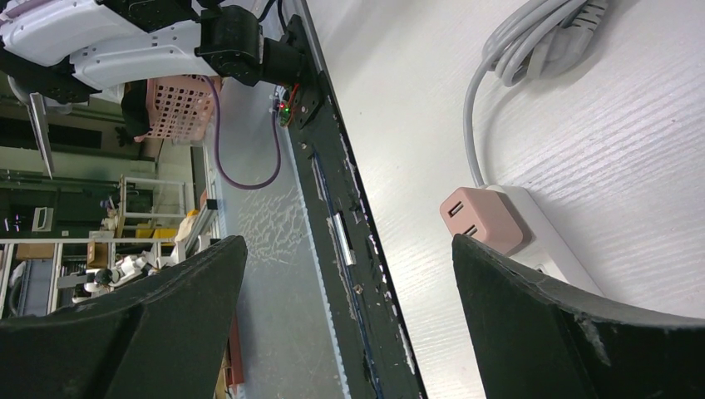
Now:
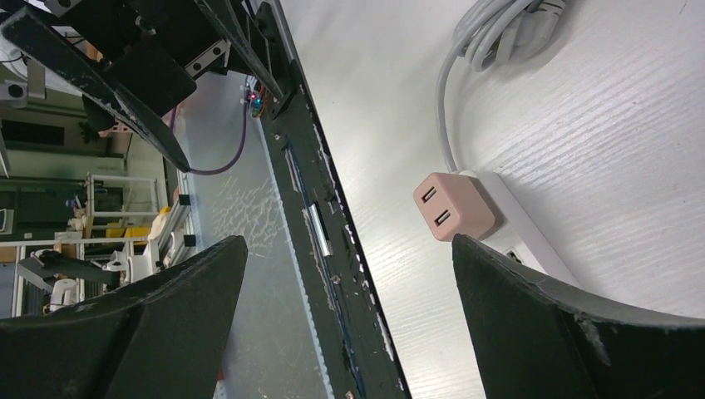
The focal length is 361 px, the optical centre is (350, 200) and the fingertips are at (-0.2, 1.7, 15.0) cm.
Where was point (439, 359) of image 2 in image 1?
[461, 375]
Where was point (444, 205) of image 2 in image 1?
[471, 220]
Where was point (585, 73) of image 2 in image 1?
[620, 89]
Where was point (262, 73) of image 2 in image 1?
[291, 83]
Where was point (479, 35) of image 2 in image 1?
[510, 50]
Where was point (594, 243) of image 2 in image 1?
[628, 264]
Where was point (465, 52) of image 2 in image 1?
[495, 67]
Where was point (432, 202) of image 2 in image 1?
[459, 217]
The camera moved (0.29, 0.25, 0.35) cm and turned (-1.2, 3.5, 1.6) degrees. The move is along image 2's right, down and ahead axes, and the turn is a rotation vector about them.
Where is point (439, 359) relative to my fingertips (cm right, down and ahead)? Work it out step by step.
Match in image 1: (461, 375)
Lens distortion: small
Without the rotation = (461, 375) rotated by (1.2, -3.5, -1.6) degrees = (441, 360)
Disparity in x = 441 - 439 = 2 px, too small to triangulate
Depth ≈ 30.4 cm
Right of the camera = (x - centre x) × depth / focal length = (439 - 350) × 30.4 / 361 = 7.5 cm
Down from the camera = (y - centre y) × depth / focal length = (359 - 200) × 30.4 / 361 = 13.4 cm
From the fingertips = (right, down, depth) - fingertips = (7.5, 13.4, 30.4) - (-0.2, 1.7, 15.0) = (7.7, 11.7, 15.4) cm
Between the fingers? no
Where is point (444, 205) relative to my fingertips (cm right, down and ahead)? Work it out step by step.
Match in image 1: (471, 220)
Lens distortion: small
Without the rotation = (471, 220) rotated by (1.2, -3.5, -1.6) degrees = (447, 209)
Disparity in y = 209 - 205 = 4 px, too small to triangulate
Depth ≈ 21.4 cm
Right of the camera = (x - centre x) × depth / focal length = (444 - 350) × 21.4 / 361 = 5.6 cm
Down from the camera = (y - centre y) × depth / focal length = (205 - 200) × 21.4 / 361 = 0.3 cm
From the fingertips = (right, down, depth) - fingertips = (5.6, 0.3, 21.4) - (-0.2, 1.7, 15.0) = (5.8, -1.4, 6.4) cm
Between the fingers? no
